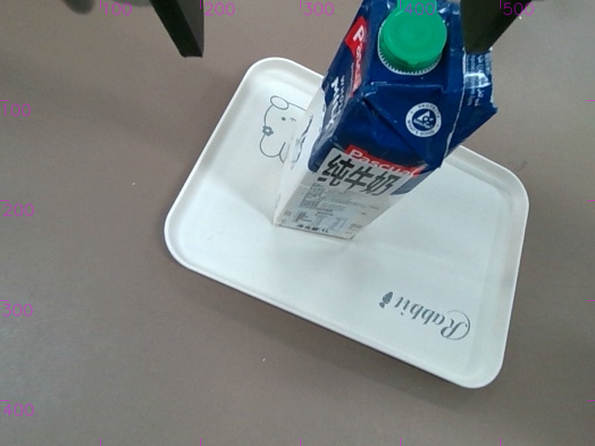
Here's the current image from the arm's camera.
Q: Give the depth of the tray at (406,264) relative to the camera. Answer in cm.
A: 39.1
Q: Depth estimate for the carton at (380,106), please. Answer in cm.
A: 21.0
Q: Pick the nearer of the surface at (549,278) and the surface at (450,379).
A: surface at (450,379)
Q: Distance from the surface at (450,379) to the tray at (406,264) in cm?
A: 10.1
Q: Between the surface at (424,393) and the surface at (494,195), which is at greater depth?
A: surface at (494,195)
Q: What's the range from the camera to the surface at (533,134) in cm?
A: 48.0
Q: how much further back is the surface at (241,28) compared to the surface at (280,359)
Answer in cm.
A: 8.2
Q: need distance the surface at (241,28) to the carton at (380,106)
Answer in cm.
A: 27.4
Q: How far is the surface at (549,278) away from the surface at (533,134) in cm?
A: 16.2
